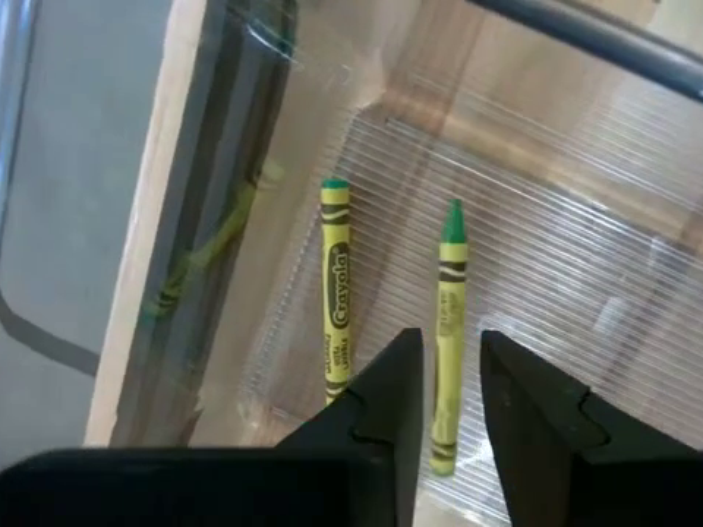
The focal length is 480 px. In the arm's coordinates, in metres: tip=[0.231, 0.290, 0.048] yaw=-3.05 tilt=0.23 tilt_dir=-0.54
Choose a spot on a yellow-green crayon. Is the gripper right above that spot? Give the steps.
Yellow-green crayon: pixel (453, 249)
Where the gripper would land: (464, 309)
Offset right in the picture: about -0.005 m
Offset up in the picture: about 0.016 m
Picture right, in the arm's axes = (cos(yaw), sin(yaw)) = (cos(-3.05), sin(-3.05)) = (-0.996, -0.091)
Picture up, in the arm's axes = (-sin(yaw), cos(yaw)) = (0.091, -0.996)
Move = offset right * picture right + offset up * picture up = -0.005 * (-0.996, -0.091) + 0.016 * (0.091, -0.996) = (0.006, -0.015) m
Goal = tip + move = (0.231, 0.290) + (0.006, -0.015) = (0.237, 0.275) m
Distance to move = sqrt(0.006^2 + (-0.015)^2) = 0.016 m
Lined up (within 0.02 m)? 0.016 < 0.02, so yes
